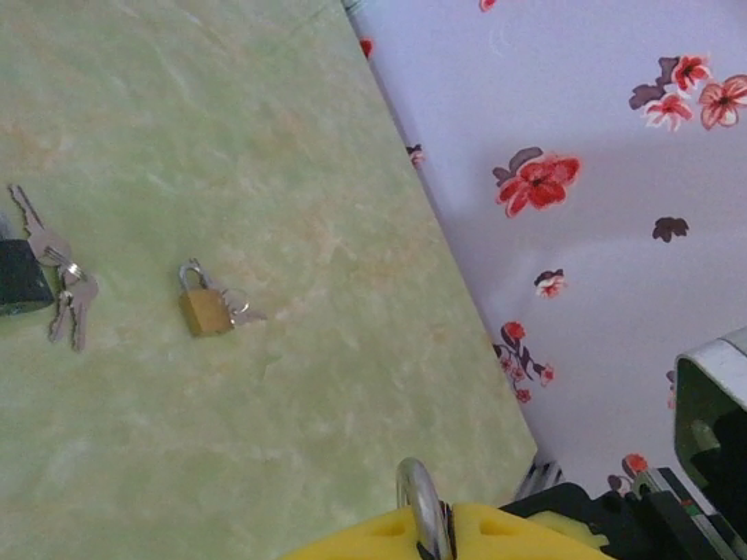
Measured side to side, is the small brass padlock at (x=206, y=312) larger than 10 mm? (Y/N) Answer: Y
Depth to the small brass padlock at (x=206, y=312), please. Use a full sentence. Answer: Seen from the camera, the small brass padlock at (x=206, y=312) lies at a depth of 29.5 cm.
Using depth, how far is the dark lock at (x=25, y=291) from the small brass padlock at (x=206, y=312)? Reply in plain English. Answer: Straight-line distance, the dark lock at (x=25, y=291) to the small brass padlock at (x=206, y=312): 9.2 cm.
